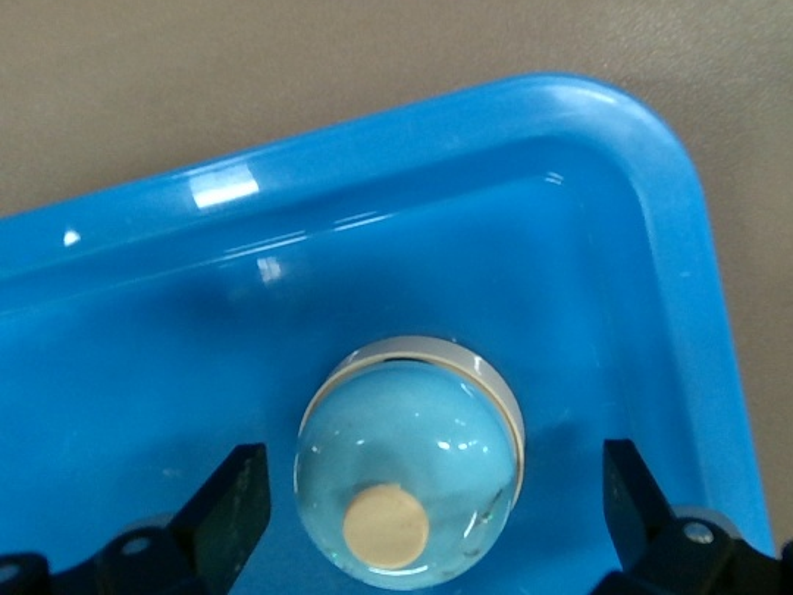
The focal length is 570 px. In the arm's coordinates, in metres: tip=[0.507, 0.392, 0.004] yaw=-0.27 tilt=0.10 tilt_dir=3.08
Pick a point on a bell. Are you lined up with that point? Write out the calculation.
Bell: pixel (407, 472)
Spot straight below the gripper: (435, 451)
Error right in the image ~ -0.002 m
Error up in the image ~ 0.011 m (measured in the arm's xy plane; from this camera angle, the point appears below the landing spot)
Image right, in the arm's axes = (cos(yaw), sin(yaw)) = (cos(-0.27), sin(-0.27)) = (0.964, -0.267)
Image up, in the arm's axes = (-sin(yaw), cos(yaw)) = (0.267, 0.964)
Move = error right * image right + error up * image up = -0.002 * (0.964, -0.267) + 0.011 * (0.267, 0.964) = (0.001, 0.011) m
Target = tip + move = (0.507, 0.392) + (0.001, 0.011) = (0.508, 0.403) m
Distance to move = sqrt(0.001**2 + 0.011**2) = 0.011 m
Lined up (within 0.02 m)? 0.011 < 0.02, so yes
